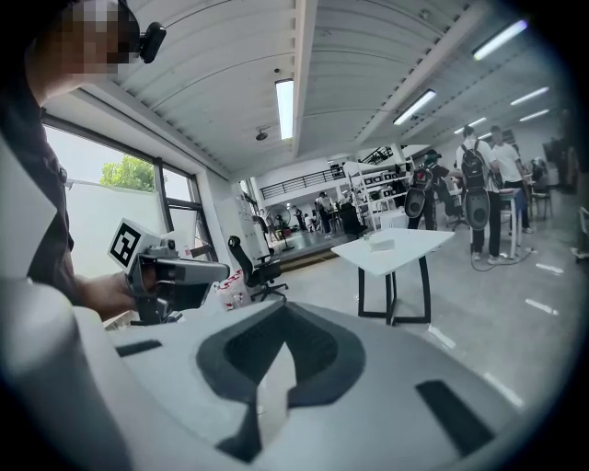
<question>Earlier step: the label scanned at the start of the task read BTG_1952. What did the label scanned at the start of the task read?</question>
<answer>The label read BTG_1952.</answer>
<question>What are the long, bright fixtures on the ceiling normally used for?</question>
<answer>They are used to light up the room.</answer>
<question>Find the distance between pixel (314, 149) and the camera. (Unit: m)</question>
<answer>3.43</answer>
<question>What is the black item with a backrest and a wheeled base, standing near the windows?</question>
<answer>An office chair</answer>
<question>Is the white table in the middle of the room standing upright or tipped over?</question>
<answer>It is standing upright.</answer>
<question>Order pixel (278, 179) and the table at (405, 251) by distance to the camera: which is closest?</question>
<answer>table at (405, 251)</answer>
